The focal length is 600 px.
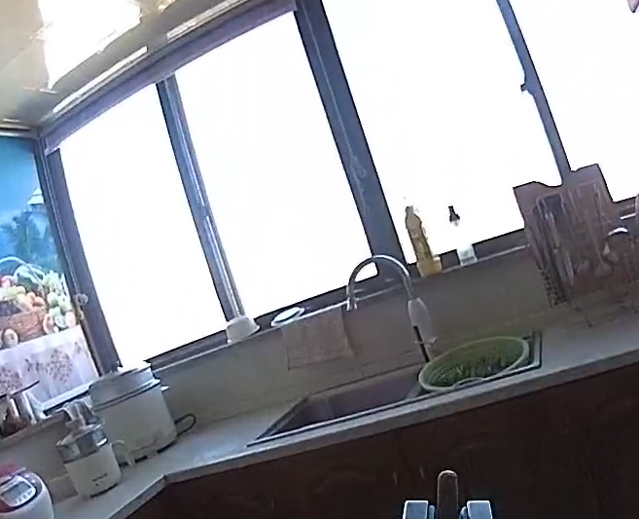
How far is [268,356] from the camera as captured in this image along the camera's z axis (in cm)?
210.0

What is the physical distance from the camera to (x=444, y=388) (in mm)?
1438

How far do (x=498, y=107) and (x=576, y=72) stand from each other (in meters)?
0.300

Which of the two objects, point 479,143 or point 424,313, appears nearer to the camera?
point 424,313

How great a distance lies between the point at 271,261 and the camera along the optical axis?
229.3 centimetres

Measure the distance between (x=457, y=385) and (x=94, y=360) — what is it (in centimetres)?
173.4

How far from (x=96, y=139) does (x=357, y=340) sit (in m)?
1.521

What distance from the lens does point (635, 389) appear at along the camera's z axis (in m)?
1.156

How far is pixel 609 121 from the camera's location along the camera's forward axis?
1.816 m

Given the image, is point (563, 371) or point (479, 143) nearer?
point (563, 371)

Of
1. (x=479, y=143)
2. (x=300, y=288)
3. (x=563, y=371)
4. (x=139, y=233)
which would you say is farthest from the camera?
(x=139, y=233)

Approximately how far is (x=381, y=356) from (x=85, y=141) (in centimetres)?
168.1

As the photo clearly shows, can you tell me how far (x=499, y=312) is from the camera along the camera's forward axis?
5.814 feet

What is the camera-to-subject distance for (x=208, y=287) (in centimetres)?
237.8

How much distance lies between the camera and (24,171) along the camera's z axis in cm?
244.6

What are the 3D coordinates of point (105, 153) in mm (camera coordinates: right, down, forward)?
(-955, -489, 2523)

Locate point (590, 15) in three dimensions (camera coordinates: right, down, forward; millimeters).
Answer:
(882, -889, 1814)

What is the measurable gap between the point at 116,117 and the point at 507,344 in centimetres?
189.9

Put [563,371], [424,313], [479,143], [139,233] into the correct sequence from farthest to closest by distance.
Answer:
[139,233] → [479,143] → [424,313] → [563,371]

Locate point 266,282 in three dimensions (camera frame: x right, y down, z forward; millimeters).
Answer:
(-206, 86, 2307)

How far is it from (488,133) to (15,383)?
193.0cm

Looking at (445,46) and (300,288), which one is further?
(300,288)

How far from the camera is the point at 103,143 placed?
2525 millimetres
